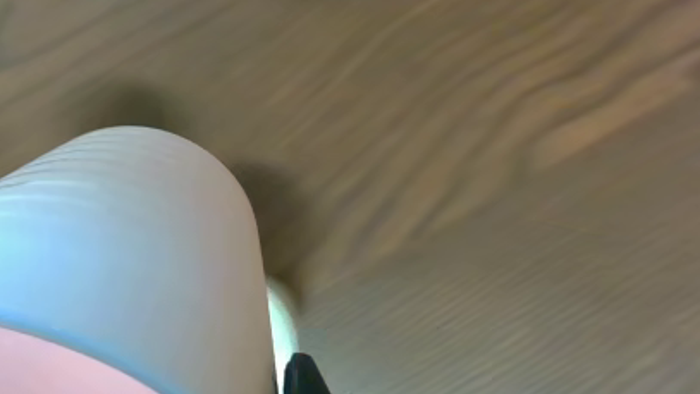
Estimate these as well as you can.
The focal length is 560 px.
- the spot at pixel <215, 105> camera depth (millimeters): 358
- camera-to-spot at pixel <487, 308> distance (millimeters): 344
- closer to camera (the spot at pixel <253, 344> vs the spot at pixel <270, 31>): spot at pixel <253, 344>
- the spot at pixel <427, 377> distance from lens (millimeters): 345
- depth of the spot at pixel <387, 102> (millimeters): 351
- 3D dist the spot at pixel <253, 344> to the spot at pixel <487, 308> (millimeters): 277
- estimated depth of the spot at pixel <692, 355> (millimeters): 336
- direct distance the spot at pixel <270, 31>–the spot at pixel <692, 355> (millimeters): 307
